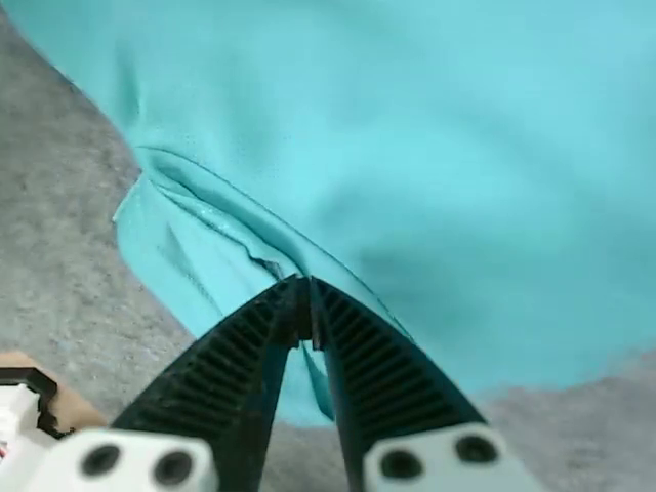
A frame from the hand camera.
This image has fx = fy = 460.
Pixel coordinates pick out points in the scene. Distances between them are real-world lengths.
Between the spot at (196, 78) and the spot at (219, 454), the distance is 0.10 m.
Measured from the camera, the spot at (115, 355) is 0.20 m away.
Out of the spot at (571, 325) and the spot at (196, 78), the one further from the camera is the spot at (571, 325).
The spot at (219, 454) has a depth from the camera of 0.08 m.
A string stretched from the spot at (604, 157) to the spot at (549, 261) would measure 0.04 m.
The estimated depth of the spot at (148, 42) from the camera is 0.13 m.
The spot at (604, 157) lies at roughly 0.13 m from the camera.
The camera's distance to the spot at (549, 261) comes out to 0.15 m.
